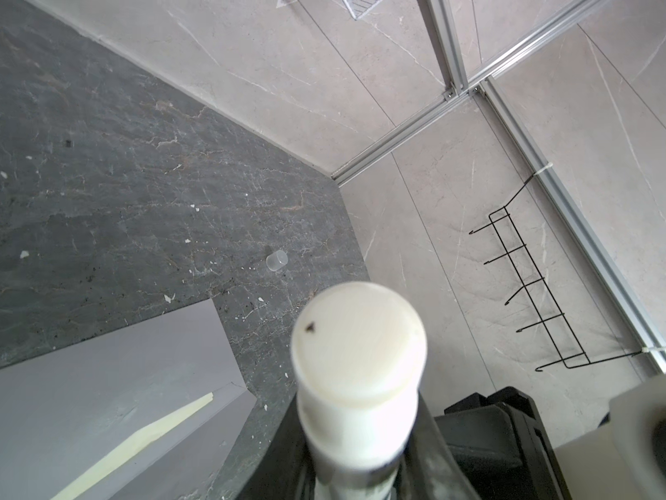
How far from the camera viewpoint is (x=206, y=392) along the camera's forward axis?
31.4 centimetres

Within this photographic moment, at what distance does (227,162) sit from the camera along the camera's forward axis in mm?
489

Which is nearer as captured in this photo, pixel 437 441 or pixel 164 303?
pixel 437 441

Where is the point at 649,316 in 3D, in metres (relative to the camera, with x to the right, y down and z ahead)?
(0.577, 0.113, 0.460)

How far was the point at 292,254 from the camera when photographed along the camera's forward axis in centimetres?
52.7

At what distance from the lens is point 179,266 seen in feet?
1.142

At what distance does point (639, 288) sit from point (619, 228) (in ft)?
0.374

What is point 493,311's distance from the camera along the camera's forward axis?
0.628m

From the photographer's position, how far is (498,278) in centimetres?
62.8

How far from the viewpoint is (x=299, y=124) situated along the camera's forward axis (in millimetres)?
655

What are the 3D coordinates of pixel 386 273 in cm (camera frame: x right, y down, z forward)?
(15.6, 6.0, 79.2)

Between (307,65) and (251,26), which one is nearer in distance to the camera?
(251,26)

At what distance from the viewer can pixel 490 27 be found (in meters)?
0.564

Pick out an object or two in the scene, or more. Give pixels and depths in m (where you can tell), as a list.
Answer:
- pale yellow strip [154,428]: 0.268 m
- pale lavender-grey envelope [88,390]: 0.247 m
- small clear cylinder [277,261]

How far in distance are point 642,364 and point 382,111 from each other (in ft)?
2.412

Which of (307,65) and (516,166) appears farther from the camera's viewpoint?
(516,166)

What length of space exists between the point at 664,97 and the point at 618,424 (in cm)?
76.5

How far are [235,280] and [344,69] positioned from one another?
0.446 m
